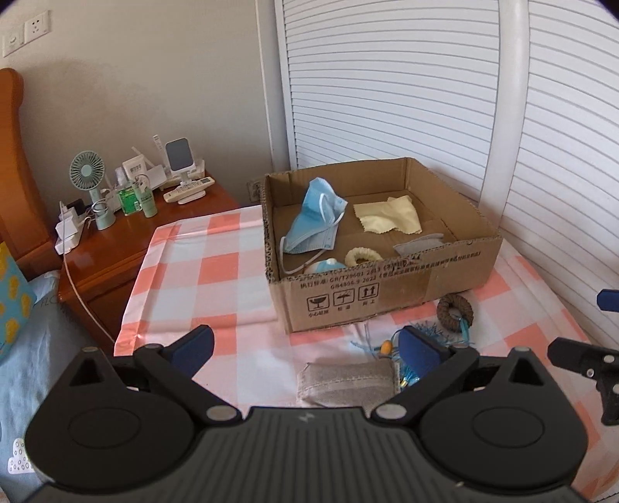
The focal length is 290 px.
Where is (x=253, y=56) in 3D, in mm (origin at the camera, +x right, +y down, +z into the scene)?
(-177, -694, 796)

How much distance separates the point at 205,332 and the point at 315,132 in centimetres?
86.1

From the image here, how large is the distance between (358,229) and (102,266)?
523mm

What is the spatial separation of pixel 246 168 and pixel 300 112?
296 millimetres

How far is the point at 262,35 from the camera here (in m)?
0.751

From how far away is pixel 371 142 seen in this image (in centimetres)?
68.0

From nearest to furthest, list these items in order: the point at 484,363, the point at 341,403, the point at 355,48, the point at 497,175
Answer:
the point at 484,363 < the point at 341,403 < the point at 497,175 < the point at 355,48

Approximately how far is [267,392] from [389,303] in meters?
0.150

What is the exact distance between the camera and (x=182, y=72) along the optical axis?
27.80 inches

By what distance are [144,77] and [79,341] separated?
759mm

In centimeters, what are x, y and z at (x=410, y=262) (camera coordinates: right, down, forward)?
(9.6, 0.3, 25.3)

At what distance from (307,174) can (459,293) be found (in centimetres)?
28.7

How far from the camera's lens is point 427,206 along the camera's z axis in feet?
1.399

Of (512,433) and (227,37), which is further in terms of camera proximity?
(227,37)

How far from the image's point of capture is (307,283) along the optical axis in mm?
245

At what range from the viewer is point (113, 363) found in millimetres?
79

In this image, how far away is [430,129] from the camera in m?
0.509

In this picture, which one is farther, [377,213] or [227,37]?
[227,37]

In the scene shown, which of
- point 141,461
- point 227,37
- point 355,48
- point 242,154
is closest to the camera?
point 141,461

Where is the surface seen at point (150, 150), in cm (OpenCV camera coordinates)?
(-50.4, -35.3, 78.8)

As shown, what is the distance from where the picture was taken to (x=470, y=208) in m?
0.314

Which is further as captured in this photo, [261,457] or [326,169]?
[326,169]

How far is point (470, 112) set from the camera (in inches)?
16.27
